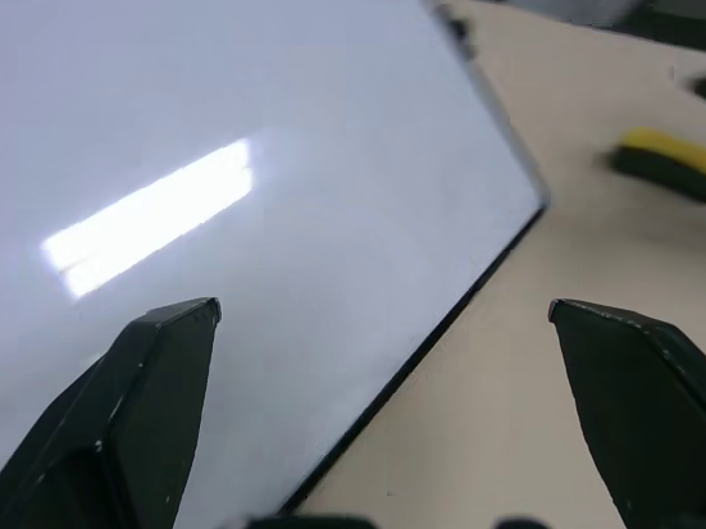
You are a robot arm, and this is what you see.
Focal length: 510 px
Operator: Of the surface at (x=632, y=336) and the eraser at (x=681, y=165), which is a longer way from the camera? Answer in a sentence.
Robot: Looking at the surface at (x=632, y=336) and the eraser at (x=681, y=165), the one further back is the eraser at (x=681, y=165).
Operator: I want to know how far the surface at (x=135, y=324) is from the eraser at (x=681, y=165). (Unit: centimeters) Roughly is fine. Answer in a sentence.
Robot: The direct distance between the surface at (x=135, y=324) and the eraser at (x=681, y=165) works out to 36 centimeters.
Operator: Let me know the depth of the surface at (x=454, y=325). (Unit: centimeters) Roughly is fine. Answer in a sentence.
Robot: In this image, the depth of the surface at (x=454, y=325) is roughly 23 centimeters.
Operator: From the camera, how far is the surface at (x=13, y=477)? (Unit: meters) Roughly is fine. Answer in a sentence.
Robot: Measured from the camera, the surface at (x=13, y=477) is 0.05 meters away.
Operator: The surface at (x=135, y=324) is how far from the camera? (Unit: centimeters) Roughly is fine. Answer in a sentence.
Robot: The depth of the surface at (x=135, y=324) is 8 centimeters.
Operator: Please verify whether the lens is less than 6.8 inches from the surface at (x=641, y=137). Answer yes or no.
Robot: no
